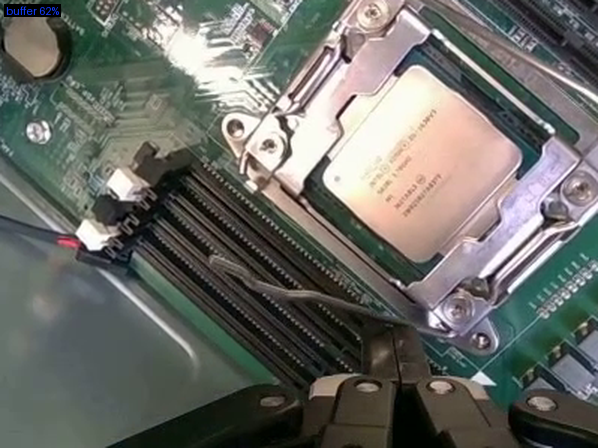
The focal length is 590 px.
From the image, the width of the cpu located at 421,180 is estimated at 4.3 centimetres.
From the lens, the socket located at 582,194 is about 15.0 centimetres away.
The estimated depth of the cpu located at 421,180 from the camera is 15.7 centimetres.
